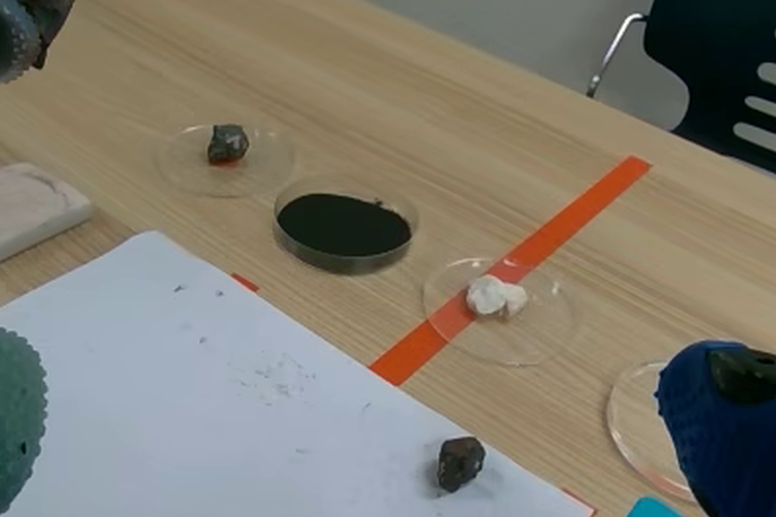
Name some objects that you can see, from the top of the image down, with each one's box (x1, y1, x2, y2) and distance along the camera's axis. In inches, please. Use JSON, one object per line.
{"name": "clear petri dish", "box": [159, 119, 294, 198], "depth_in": 20.5}
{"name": "orange tape strip", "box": [370, 157, 651, 386], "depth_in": 16.6}
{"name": "petri dish with black powder", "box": [274, 178, 417, 274], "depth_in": 18.7}
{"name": "clear petri dish", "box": [423, 258, 578, 366], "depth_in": 17.7}
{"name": "white rock", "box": [466, 274, 529, 319], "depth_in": 17.2}
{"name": "clear petri dish", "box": [606, 362, 694, 501], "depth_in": 15.6}

